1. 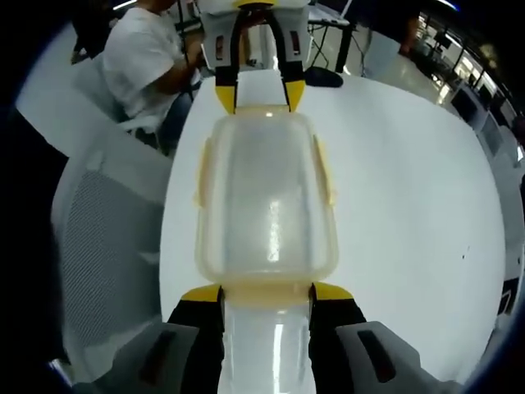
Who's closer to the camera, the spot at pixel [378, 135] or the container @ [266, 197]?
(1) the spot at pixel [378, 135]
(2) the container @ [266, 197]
(2)
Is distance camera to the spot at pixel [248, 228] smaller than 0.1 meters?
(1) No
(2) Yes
(1)
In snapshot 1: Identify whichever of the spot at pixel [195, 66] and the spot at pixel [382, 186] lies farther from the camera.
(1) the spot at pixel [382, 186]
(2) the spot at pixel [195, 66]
(2)
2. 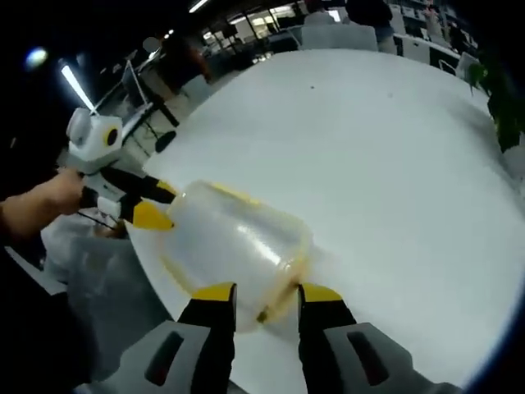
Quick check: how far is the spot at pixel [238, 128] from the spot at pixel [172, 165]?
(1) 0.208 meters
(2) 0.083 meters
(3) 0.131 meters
(1)
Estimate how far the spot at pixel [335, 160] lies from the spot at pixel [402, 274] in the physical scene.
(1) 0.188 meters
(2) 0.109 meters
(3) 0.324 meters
(1)
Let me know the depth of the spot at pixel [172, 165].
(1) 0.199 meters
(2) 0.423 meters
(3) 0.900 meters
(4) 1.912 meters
(2)
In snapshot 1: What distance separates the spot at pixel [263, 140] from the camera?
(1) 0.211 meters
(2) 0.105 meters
(1)
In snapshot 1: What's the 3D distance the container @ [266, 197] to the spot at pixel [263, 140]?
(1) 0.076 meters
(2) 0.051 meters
(1)
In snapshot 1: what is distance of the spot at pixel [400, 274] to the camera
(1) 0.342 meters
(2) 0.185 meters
(2)
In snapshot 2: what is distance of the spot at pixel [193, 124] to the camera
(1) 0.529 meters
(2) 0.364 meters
(1)
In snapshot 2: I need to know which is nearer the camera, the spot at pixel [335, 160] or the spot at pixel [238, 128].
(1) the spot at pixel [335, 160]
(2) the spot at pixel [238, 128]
(1)
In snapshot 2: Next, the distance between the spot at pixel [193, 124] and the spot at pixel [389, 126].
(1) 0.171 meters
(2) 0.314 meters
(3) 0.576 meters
(3)
